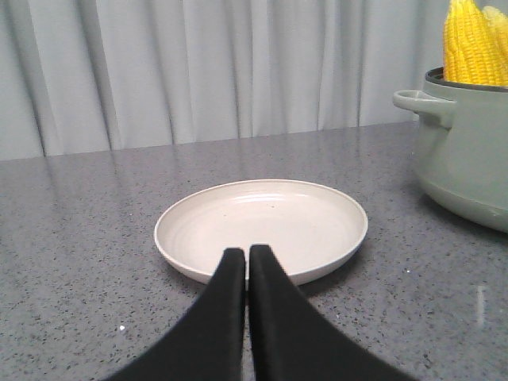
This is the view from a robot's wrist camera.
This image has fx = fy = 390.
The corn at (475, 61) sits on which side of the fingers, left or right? Right.
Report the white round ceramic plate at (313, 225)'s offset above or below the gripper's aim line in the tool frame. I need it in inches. 4.7 inches down.
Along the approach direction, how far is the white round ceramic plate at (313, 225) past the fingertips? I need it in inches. 9.7 inches.
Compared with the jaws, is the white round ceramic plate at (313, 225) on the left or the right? Right.
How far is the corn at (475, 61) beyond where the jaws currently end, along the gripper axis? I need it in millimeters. 287 millimeters.
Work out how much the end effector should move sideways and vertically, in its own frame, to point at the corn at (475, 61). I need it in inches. 8.8 inches right, then 1.3 inches up.
